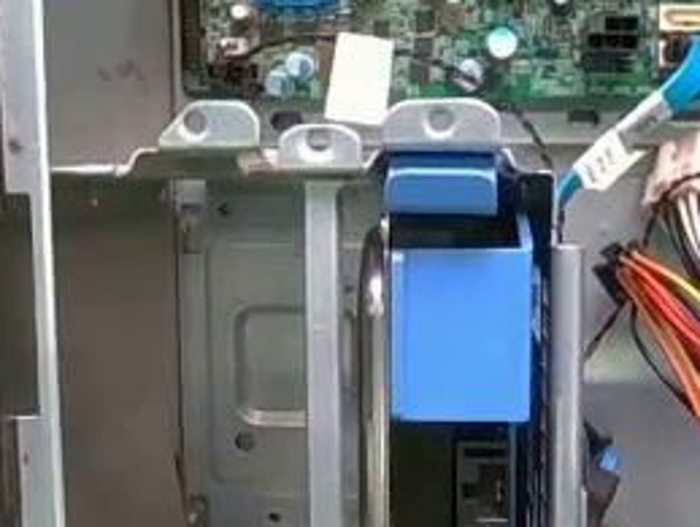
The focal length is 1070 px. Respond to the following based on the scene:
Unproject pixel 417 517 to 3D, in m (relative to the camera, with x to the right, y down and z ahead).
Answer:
(0.011, 0.040, 0.168)

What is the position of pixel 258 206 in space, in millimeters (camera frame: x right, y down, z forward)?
(-26, -16, 318)

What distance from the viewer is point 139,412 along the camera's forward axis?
0.912ft

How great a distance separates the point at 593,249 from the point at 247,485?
0.411ft

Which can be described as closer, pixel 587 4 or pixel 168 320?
pixel 587 4

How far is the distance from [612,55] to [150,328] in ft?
0.476

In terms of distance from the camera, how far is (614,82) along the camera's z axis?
0.957 feet

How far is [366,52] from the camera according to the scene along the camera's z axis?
0.813 feet

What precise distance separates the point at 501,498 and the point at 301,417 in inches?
6.35

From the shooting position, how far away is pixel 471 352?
0.525ft

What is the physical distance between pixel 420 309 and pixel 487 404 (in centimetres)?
1.8

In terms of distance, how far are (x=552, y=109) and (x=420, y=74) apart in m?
0.038

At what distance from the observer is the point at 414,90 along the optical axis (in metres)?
0.297

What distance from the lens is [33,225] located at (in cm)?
15.6

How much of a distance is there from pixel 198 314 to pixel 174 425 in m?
0.034

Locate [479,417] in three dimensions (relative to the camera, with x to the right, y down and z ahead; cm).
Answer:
(2.0, 2.3, 16.1)

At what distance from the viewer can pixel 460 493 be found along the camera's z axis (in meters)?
0.167

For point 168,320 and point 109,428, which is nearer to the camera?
point 109,428

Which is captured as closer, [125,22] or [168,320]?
[125,22]

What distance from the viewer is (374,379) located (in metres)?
0.171

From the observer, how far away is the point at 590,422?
312mm

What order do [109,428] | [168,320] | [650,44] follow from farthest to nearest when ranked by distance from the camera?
1. [168,320]
2. [650,44]
3. [109,428]

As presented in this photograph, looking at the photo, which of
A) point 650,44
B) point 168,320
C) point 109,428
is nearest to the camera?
point 109,428
